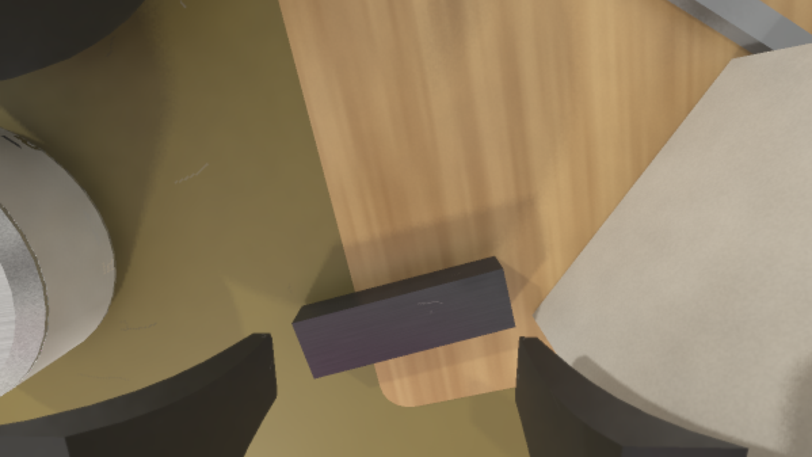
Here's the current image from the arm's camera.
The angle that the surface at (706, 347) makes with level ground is 90°.
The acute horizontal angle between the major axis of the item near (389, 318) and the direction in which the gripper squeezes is 15°.
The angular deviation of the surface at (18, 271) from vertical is 45°.
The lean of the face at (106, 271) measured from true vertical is 0°.
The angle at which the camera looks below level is 75°.
